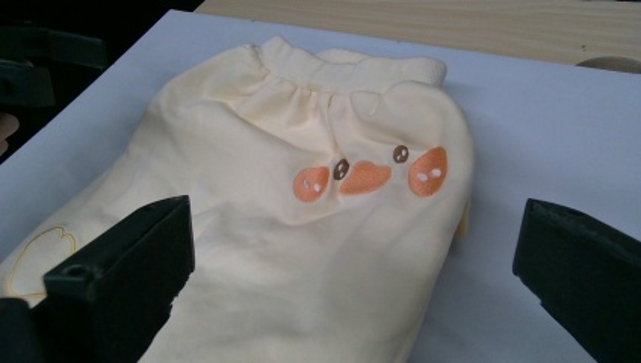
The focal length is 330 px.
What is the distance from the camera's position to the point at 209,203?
24.7cm

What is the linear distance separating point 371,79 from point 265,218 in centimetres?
11.6

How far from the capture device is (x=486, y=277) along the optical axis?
16.6 centimetres

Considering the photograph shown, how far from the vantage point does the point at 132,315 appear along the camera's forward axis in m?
0.06

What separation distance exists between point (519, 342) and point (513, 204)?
0.07 m

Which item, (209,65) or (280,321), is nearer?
(280,321)

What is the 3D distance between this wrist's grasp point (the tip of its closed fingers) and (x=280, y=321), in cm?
6.7

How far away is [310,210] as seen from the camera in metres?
0.21

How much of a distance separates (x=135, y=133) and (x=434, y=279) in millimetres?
299

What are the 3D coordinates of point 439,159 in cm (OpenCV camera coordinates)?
(6.2, -1.1, 17.2)

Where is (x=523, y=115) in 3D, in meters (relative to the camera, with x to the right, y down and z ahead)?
(0.127, -0.041, 0.204)

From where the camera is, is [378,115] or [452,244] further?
[378,115]

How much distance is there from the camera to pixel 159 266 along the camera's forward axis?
0.237 feet

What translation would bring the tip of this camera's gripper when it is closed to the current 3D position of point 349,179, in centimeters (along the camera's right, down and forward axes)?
(1.0, -0.8, 9.6)

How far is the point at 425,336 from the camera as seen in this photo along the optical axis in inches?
6.37

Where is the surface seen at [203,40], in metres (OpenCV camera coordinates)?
(-0.146, -0.177, 0.410)

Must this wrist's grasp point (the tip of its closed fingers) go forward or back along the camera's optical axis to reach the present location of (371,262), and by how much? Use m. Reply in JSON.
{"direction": "forward", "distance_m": 0.035}

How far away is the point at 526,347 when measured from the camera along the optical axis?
0.479 ft

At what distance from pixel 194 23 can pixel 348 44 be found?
0.26m

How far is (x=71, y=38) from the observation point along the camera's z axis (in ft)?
0.90

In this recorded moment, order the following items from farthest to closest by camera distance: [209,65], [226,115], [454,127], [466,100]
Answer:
[209,65]
[226,115]
[466,100]
[454,127]

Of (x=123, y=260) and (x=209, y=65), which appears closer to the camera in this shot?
(x=123, y=260)

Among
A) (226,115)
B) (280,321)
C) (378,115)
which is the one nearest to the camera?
(280,321)

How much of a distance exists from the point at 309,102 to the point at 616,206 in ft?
0.64

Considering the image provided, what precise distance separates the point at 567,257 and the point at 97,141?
437 mm

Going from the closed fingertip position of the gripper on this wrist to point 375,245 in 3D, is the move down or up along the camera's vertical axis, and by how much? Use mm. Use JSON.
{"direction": "down", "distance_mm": 24}

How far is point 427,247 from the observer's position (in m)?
0.14
